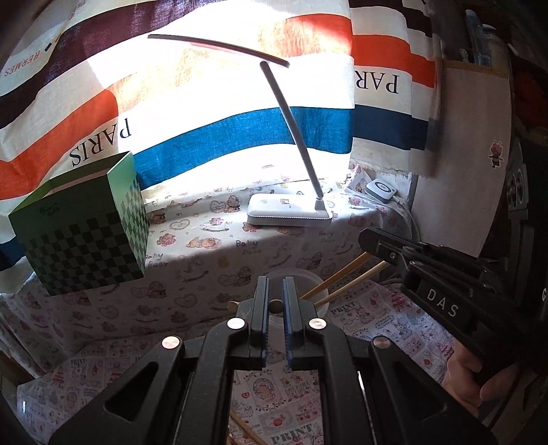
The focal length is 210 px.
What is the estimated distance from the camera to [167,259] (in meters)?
0.249

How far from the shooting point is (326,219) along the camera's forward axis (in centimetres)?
30.7

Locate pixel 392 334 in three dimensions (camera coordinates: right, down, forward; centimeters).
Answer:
(20.8, 18.4, 28.7)

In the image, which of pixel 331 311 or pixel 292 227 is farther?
pixel 331 311

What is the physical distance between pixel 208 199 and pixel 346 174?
23.0 centimetres

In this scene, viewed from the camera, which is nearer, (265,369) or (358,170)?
(265,369)

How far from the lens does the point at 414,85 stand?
261mm

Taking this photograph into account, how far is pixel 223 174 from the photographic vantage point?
0.347 metres

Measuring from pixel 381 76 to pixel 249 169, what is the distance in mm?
290

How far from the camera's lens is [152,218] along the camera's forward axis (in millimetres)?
317

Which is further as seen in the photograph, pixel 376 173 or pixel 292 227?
pixel 376 173

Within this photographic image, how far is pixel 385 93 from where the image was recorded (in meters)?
0.260

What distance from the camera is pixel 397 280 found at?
44.3 centimetres

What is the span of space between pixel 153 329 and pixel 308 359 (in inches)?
13.13

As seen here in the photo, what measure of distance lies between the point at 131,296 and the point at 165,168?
209 millimetres

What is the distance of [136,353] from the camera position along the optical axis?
24.8 cm

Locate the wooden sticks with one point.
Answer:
[343, 270]

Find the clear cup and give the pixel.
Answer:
(303,278)

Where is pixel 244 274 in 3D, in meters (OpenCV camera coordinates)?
(-0.042, 0.068, 0.310)
